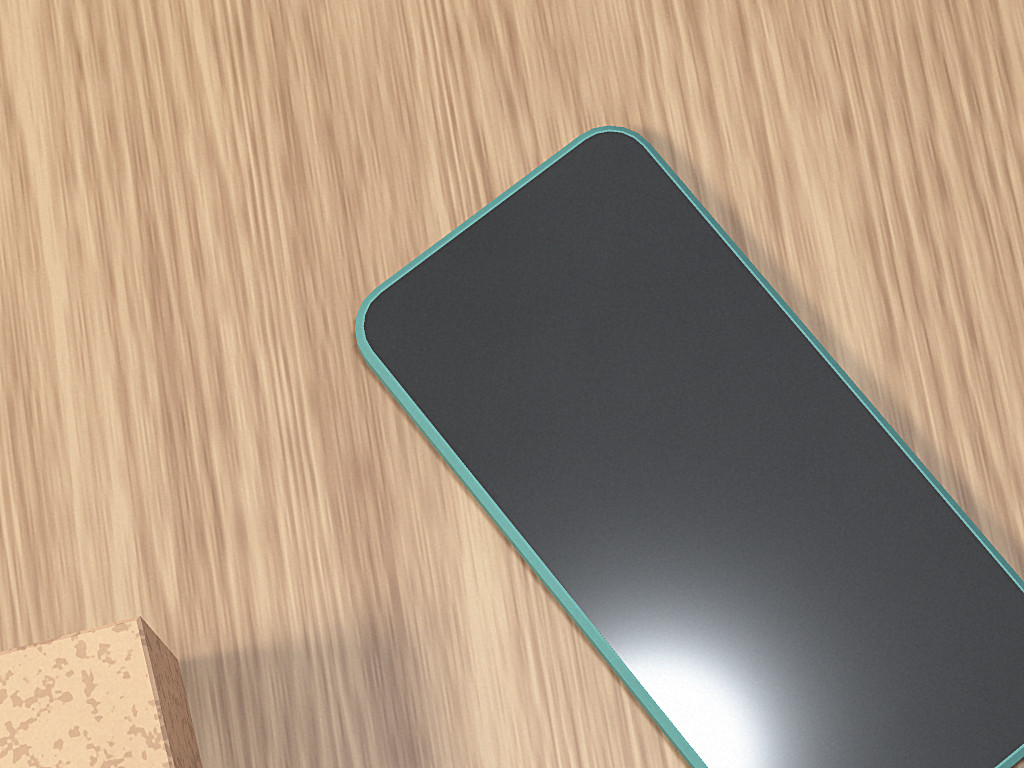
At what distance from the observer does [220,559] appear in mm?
542

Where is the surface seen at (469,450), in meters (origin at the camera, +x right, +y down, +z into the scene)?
(-0.009, 0.014, 0.540)

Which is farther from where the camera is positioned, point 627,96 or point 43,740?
point 627,96

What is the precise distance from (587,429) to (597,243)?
0.04 m

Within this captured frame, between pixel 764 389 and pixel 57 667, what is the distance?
0.16 m

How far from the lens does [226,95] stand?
1.867 ft

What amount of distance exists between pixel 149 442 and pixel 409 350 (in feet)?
0.19

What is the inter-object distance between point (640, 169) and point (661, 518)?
0.08 metres

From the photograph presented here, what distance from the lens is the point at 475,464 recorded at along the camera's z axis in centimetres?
53.9

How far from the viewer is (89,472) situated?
0.55m

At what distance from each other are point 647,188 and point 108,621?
14.7 cm

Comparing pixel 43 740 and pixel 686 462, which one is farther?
pixel 686 462

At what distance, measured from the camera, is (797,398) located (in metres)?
0.54

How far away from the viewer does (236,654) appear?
53.7 centimetres

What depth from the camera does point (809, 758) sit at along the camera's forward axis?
52.3 centimetres

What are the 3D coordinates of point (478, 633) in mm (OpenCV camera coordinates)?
(-7, 52, 538)

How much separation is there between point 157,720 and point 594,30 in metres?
0.19

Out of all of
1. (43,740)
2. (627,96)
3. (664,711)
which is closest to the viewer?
(43,740)

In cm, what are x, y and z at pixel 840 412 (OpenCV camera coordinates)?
(6.9, 0.6, 54.1)

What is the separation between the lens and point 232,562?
0.54 m

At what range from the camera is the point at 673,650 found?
1.734 feet

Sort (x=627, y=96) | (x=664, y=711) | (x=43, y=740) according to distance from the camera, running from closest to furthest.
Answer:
(x=43, y=740), (x=664, y=711), (x=627, y=96)
